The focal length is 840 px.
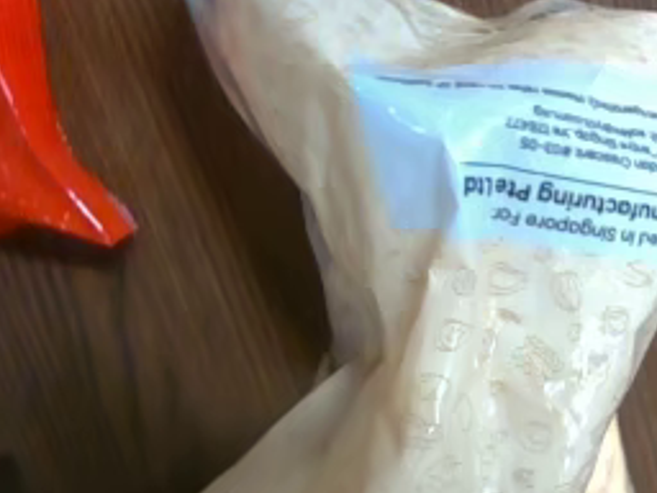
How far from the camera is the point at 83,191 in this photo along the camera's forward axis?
0.195 meters

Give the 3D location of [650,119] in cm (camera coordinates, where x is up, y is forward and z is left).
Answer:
(2.0, 12.3, -5.0)

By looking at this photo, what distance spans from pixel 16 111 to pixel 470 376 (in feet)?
0.381

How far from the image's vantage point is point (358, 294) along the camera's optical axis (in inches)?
5.61

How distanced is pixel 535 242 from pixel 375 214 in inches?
0.94

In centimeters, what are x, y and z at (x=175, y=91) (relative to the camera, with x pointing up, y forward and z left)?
(3.7, 20.3, 3.5)

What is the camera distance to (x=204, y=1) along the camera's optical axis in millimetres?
141

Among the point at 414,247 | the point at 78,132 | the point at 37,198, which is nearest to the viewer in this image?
the point at 414,247

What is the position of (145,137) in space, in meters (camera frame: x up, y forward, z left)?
(0.026, 0.207, 0.042)

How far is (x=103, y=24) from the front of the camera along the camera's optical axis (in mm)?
202

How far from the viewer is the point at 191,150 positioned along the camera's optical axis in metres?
0.206

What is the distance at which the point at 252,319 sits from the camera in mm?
215

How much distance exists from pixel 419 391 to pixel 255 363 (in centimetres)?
9.8

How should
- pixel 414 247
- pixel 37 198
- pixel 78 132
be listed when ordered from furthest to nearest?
pixel 78 132 > pixel 37 198 > pixel 414 247

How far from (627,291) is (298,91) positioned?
0.192 ft

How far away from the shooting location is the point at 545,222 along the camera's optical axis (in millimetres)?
119

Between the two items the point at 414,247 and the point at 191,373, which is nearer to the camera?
the point at 414,247

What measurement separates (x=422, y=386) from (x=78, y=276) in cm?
12.3

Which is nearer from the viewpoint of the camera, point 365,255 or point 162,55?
point 365,255

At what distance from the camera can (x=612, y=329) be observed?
124mm

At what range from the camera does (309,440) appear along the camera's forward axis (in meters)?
0.166

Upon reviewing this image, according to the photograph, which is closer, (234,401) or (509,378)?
(509,378)
